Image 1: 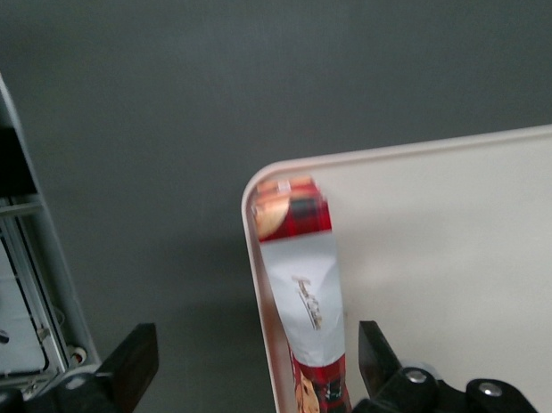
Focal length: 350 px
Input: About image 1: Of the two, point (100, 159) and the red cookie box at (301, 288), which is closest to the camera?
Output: red cookie box at (301, 288)
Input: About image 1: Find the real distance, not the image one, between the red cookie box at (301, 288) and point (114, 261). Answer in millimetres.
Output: 176
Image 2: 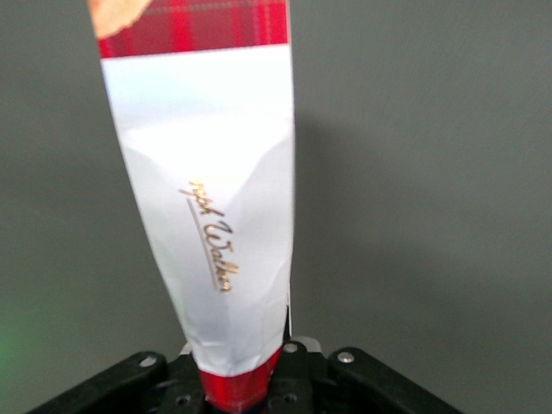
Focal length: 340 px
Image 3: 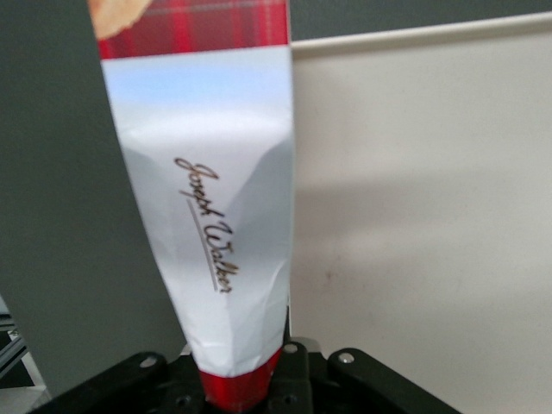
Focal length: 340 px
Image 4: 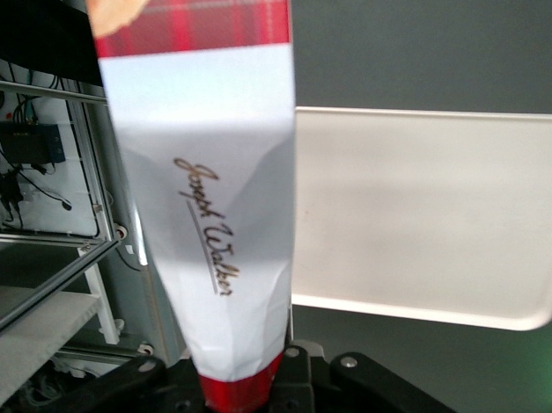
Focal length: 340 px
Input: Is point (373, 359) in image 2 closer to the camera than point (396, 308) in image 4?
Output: yes
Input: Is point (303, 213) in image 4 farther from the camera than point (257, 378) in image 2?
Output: yes
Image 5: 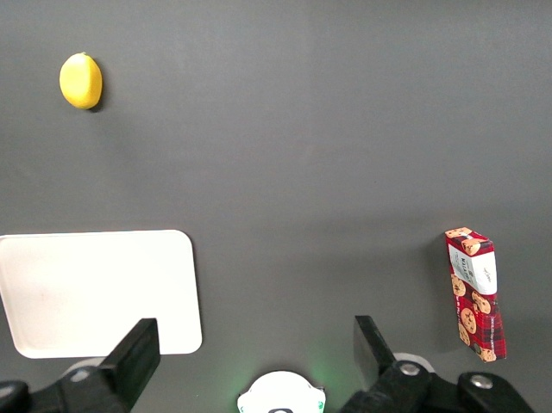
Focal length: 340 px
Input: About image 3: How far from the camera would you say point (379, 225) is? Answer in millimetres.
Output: 202
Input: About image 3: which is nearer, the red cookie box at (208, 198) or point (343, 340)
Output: red cookie box at (208, 198)
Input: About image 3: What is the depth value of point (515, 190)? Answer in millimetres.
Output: 191
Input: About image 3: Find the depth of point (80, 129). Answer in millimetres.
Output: 192
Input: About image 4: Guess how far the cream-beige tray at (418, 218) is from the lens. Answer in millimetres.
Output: 407
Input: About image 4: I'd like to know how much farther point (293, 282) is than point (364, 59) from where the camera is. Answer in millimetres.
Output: 103
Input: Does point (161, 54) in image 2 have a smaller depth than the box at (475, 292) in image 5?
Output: yes
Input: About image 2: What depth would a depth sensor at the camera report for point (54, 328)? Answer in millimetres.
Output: 272
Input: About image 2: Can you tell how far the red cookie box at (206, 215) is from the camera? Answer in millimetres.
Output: 67
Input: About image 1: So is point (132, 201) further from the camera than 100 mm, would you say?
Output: yes
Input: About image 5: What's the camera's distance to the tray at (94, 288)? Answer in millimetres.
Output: 640
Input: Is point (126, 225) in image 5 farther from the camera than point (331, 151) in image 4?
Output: yes
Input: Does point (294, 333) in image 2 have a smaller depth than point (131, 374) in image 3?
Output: no
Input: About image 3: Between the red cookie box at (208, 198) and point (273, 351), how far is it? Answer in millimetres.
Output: 45
